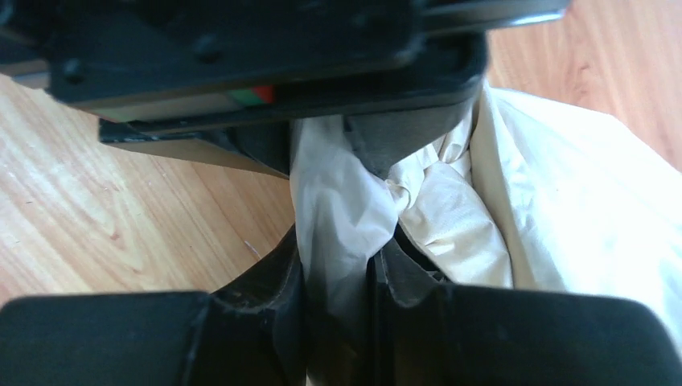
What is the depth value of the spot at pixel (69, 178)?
12.0cm
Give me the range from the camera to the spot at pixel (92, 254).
12.4cm
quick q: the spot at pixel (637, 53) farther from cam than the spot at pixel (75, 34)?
yes
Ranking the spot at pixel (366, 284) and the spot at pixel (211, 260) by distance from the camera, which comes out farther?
the spot at pixel (211, 260)
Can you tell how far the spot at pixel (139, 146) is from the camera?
6.9cm
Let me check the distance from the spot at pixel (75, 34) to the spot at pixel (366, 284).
8.3cm
